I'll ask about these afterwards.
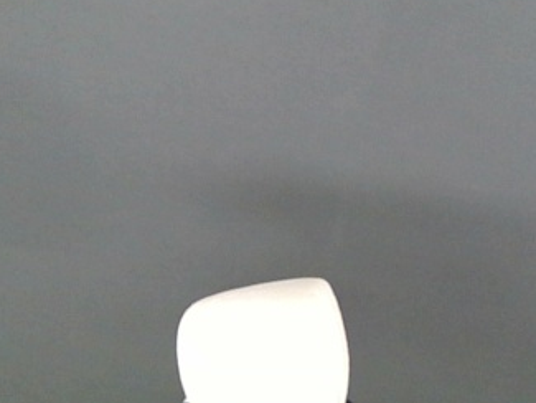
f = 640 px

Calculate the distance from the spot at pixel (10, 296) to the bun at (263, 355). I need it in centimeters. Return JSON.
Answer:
{"value_cm": 48.7}
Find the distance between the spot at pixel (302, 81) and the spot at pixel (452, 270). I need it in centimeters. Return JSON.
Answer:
{"value_cm": 22.0}
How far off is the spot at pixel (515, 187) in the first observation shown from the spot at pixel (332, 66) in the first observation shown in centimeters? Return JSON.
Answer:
{"value_cm": 19.6}
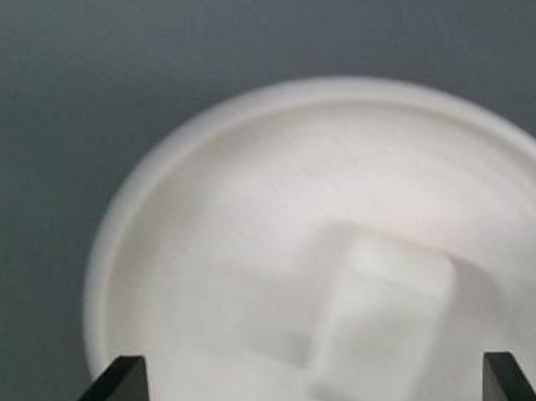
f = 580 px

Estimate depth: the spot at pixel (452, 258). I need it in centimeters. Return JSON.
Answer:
{"value_cm": 20.9}
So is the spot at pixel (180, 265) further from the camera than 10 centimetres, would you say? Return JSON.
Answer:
{"value": true}
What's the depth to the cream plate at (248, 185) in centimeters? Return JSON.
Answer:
{"value_cm": 22.1}
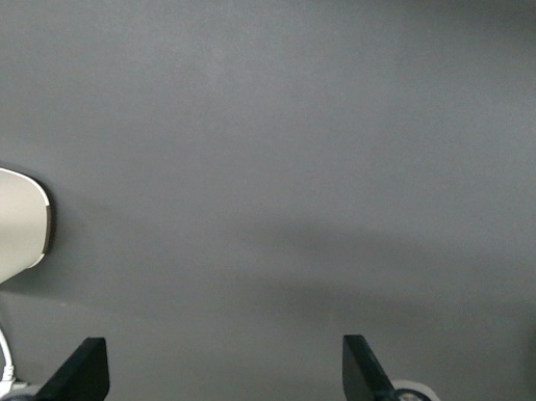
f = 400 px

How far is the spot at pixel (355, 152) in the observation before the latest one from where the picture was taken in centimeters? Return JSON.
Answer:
{"value_cm": 20.6}
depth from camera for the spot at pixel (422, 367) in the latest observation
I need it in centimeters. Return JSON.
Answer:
{"value_cm": 56.8}
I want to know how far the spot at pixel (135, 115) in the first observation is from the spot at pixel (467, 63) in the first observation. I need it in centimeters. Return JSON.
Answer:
{"value_cm": 27.2}
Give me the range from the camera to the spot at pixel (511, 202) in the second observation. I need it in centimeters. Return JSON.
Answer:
{"value_cm": 19.5}
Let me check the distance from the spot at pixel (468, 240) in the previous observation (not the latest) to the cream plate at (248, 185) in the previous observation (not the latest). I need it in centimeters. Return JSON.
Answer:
{"value_cm": 8.5}
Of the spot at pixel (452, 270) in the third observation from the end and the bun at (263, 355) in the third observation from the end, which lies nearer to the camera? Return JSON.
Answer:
{"value": "bun at (263, 355) in the third observation from the end"}
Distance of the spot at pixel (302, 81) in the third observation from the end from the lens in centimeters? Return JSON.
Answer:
{"value_cm": 51.8}
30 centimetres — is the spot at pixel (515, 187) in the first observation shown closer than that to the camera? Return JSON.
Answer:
{"value": false}
